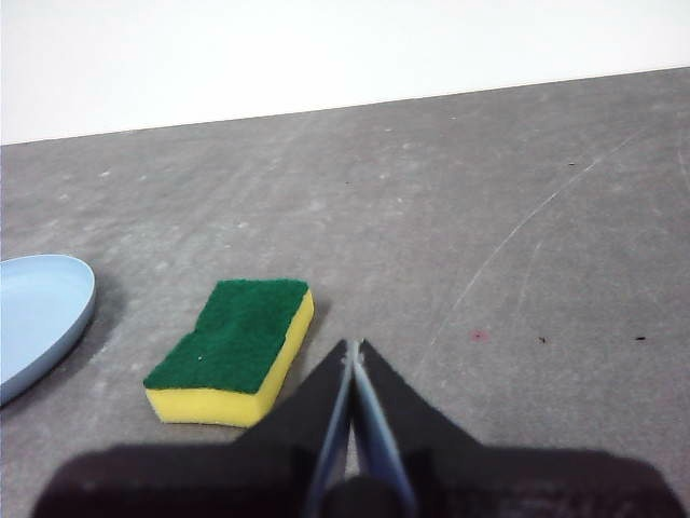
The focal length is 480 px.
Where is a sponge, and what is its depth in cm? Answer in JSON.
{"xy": [221, 377], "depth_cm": 26.4}
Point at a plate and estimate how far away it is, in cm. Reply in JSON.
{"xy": [46, 290], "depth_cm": 42.0}
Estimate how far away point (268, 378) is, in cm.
26.7
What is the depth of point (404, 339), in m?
0.31
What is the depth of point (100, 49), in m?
0.78
